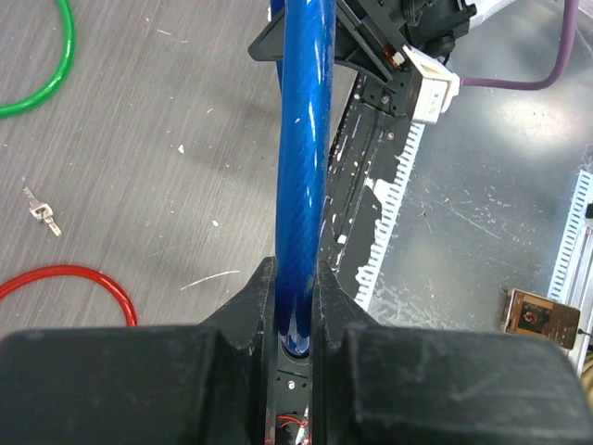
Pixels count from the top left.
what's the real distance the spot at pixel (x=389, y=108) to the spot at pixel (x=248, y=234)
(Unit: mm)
289 mm
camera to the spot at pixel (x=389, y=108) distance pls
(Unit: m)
0.56 m
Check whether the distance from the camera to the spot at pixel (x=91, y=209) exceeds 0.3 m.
yes
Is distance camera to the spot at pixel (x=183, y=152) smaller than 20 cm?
no
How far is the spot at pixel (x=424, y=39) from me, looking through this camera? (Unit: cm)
44 cm
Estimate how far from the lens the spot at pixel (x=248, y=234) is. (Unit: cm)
50 cm
